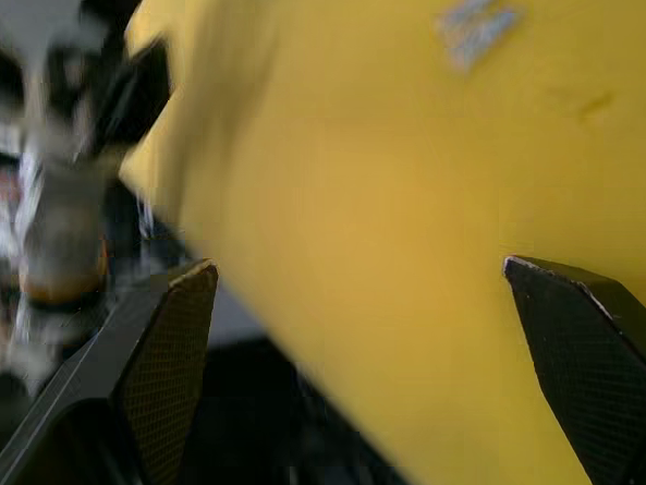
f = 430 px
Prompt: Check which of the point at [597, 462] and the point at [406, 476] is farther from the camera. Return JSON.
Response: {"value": "point at [406, 476]"}

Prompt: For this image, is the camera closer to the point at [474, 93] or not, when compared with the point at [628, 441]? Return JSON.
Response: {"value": false}

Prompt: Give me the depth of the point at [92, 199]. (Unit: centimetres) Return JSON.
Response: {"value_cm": 32.7}

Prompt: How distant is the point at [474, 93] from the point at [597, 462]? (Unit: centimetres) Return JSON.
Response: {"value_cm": 8.7}

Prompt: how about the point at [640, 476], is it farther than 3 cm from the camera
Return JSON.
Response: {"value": true}

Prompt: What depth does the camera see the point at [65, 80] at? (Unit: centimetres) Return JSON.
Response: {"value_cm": 24.4}

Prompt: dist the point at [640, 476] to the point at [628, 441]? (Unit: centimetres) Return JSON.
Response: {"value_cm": 0.5}

